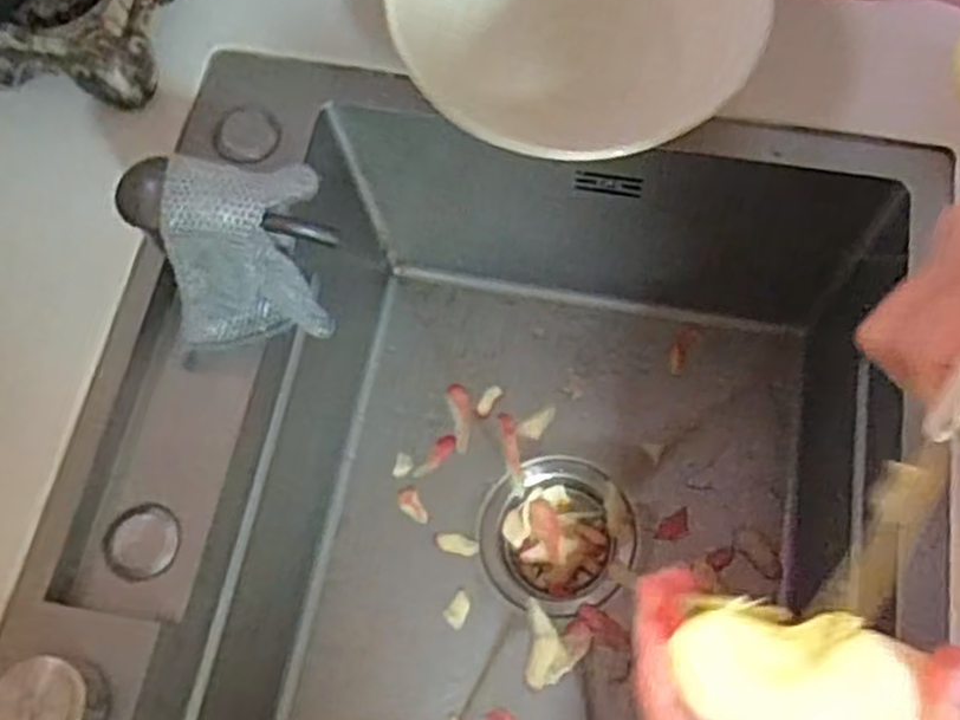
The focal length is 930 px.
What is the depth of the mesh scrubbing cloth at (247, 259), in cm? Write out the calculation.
Opposite edges: (204, 159), (204, 348)
Physical size ≈ 9.9 cm
Size in the image = 348 − 159 = 189 px
Distance = focal length × physical size ÷ size in the image = 930 × 9.9 ÷ 189 = 48.7 cm
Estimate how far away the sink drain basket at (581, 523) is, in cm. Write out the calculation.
Opposite edges: (477, 536), (639, 536)
Physical size ≈ 11.9 cm
Size in the image = 639 − 477 = 162 px
Distance = focal length × physical size ÷ size in the image = 930 × 11.9 ÷ 162 = 68.3 cm
